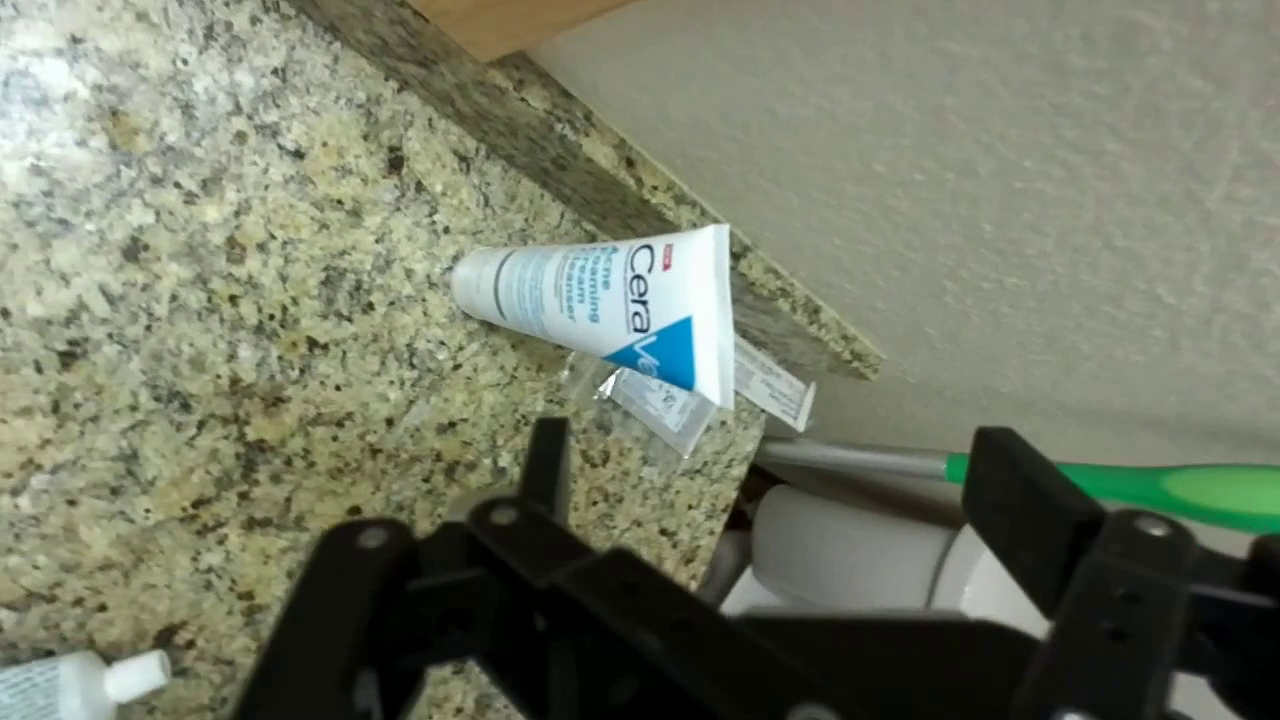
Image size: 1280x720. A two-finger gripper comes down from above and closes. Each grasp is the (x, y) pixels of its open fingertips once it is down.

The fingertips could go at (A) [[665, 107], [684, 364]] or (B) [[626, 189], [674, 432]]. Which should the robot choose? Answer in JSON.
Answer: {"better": "B", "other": "finger_hits_object"}

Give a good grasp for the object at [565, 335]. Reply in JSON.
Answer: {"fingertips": [[660, 203], [660, 412]]}

